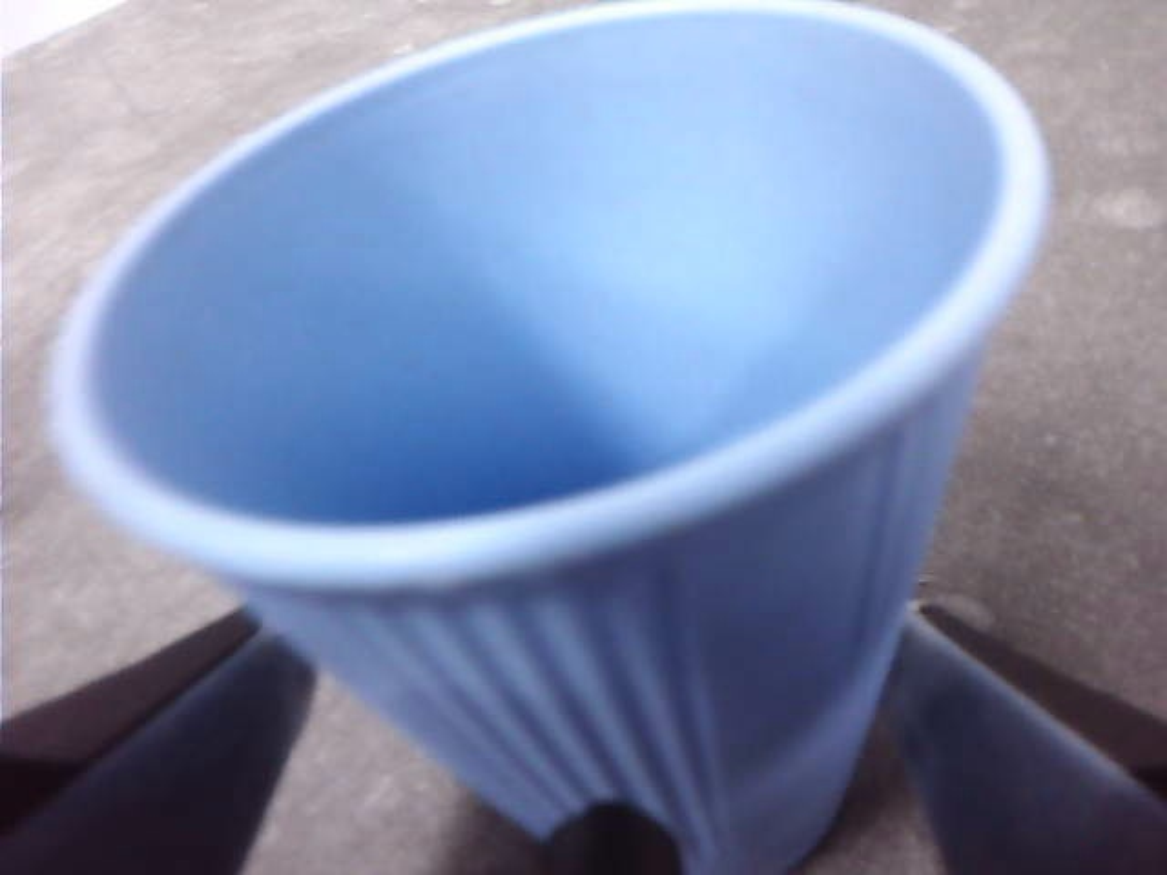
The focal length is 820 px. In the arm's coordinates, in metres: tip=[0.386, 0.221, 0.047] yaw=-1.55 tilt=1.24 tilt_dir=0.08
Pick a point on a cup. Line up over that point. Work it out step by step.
Cup: pixel (602, 458)
Spot straight below the gripper: (623, 697)
Offset right in the picture ≈ 0.002 m
Offset up in the picture ≈ 0.021 m
Picture right, in the arm's axes = (cos(yaw), sin(yaw)) = (cos(-1.55), sin(-1.55)) = (0.021, -1.000)
Picture up, in the arm's axes = (-sin(yaw), cos(yaw)) = (1.000, 0.021)
Move = offset right × picture right + offset up × picture up = 0.002 × (0.021, -1.000) + 0.021 × (1.000, 0.021) = (0.021, -0.002) m
Goal = tip + move = (0.386, 0.221) + (0.021, -0.002) = (0.407, 0.219) m
Distance to move = √(0.021² + (-0.002)²) = 0.021 m
Lined up already (within 0.02 m)? 0.021 ≥ 0.02, so no
